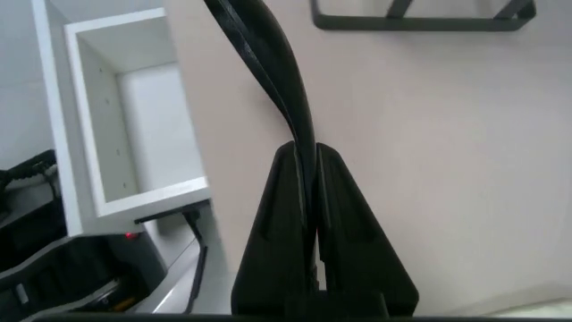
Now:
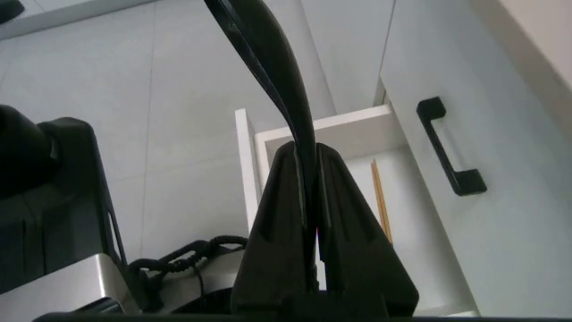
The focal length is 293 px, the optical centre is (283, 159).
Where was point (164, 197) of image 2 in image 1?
[13, 113]
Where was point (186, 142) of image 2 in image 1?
[32, 51]
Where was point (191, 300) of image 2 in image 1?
[46, 203]
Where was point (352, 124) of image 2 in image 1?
[161, 18]
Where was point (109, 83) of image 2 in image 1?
out of view
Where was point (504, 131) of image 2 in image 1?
out of view
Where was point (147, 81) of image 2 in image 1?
out of view
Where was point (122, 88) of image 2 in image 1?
out of view
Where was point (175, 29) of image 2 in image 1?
out of view
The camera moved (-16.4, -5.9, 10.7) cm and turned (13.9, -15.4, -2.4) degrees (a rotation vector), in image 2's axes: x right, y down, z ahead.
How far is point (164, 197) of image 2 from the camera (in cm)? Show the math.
Same point in image 1: (13, 113)
Lens distortion: small
With the camera's turn undone = (13, 113) rotated by (-13.9, 15.4, 2.4) degrees = (134, 179)
Shift in x = 134 - 164 = -30 px
Pixels from centre = 134 - 283 = -149 px
Depth = (focal length × move right - pixels from centre × move ahead) / shift = (293 × (-16.4) - (-149) × 10.7) / (-30) = (-4805.2 - (-1594.3)) / (-30) = -3210.9 / (-30) = 107.0 cm
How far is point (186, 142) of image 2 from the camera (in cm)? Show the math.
Same point in image 1: (32, 51)
Lens distortion: small
With the camera's turn undone = (32, 51) rotated by (-13.9, 15.4, 2.4) degrees = (156, 130)
Shift in x = 156 - 186 = -30 px
Pixels from centre = 156 - 283 = -127 px
Depth = (focal length × move right - pixels from centre × move ahead) / shift = (293 × (-16.4) - (-127) × 10.7) / (-30) = (-4805.2 - (-1358.9)) / (-30) = -3446.3 / (-30) = 114.9 cm
